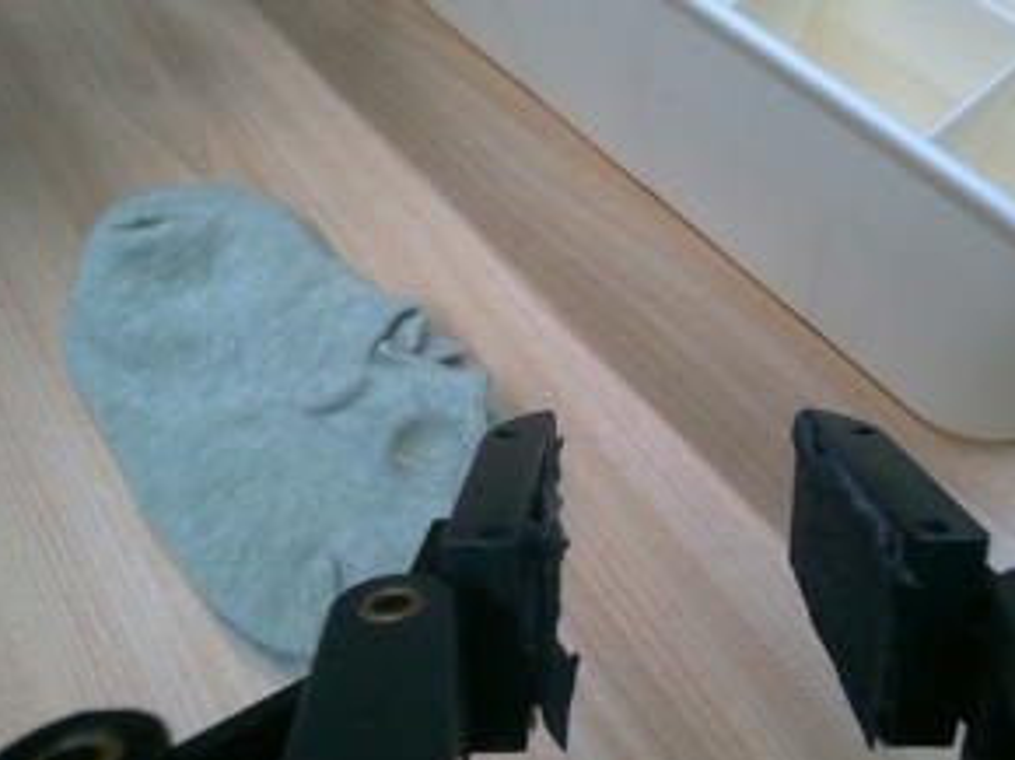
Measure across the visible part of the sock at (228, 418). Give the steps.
True size ≈ 8.2 cm
Endpoints: (140, 506), (366, 281)
Apparent size = √((366 - 140)² + (506 - 281)²) = 319 px
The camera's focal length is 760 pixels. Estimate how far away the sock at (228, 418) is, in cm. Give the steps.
Distance from the camera = focal length · true size / apparent size = 760 · 8.2 / 319 = 19.5 cm
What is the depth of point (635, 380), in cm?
19.1
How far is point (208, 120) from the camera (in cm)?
24.7
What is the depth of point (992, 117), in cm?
16.4
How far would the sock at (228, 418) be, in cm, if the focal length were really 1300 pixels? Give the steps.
Distance from the camera = focal length · true size / apparent size = 1300 · 8.2 / 319 = 33.4 cm
